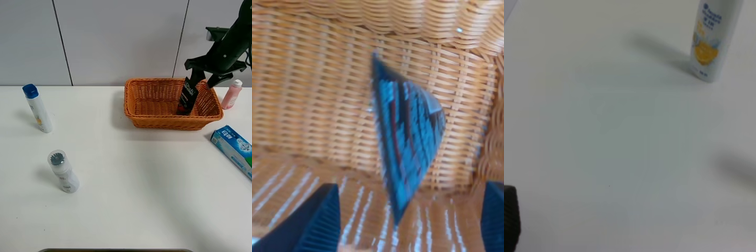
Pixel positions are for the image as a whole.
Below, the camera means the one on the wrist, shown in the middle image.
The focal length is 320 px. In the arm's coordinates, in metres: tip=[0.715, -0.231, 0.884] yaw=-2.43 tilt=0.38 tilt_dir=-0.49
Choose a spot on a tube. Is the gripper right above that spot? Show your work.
Tube: at (407, 140)
Where the gripper would land: (425, 179)
Offset right in the picture ≈ -0.009 m
Offset up in the picture ≈ 0.022 m
Picture right, in the arm's axes = (cos(yaw), sin(yaw)) = (cos(-2.43), sin(-2.43)) = (-0.757, -0.653)
Picture up, in the arm's axes = (-sin(yaw), cos(yaw)) = (0.653, -0.757)
Move = offset right × picture right + offset up × picture up = -0.009 × (-0.757, -0.653) + 0.022 × (0.653, -0.757) = (0.021, -0.011) m
Goal = tip + move = (0.715, -0.231) + (0.021, -0.011) = (0.736, -0.242) m
Length of the move = √(0.021² + (-0.011)²) = 0.024 m
Lined up (within 0.02 m)? 0.024 ≥ 0.02, so no
